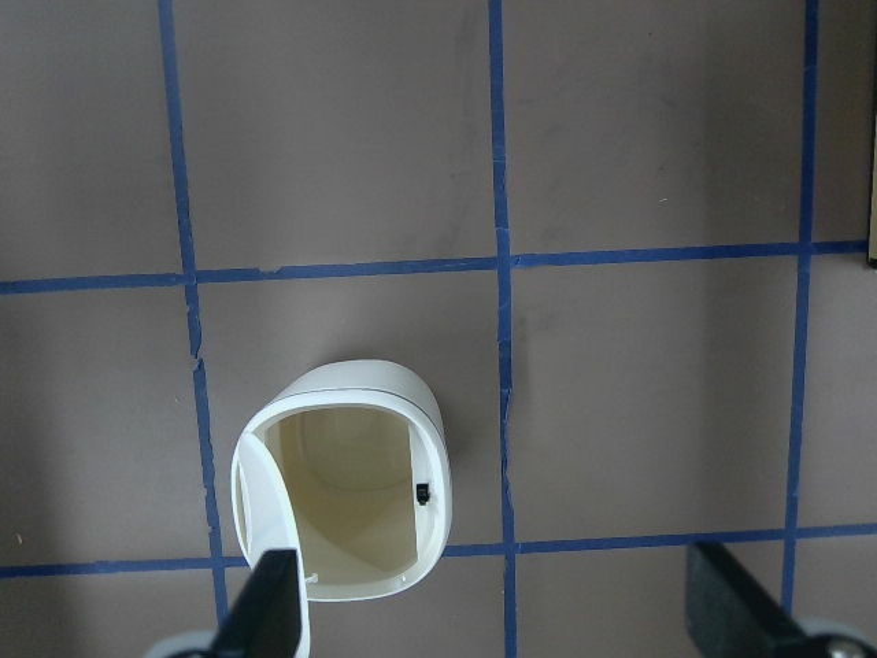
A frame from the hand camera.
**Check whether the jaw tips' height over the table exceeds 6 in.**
Yes

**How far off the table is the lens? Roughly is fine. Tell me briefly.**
The camera is at 19 in.

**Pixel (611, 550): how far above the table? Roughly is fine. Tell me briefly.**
Its height is 0 in.

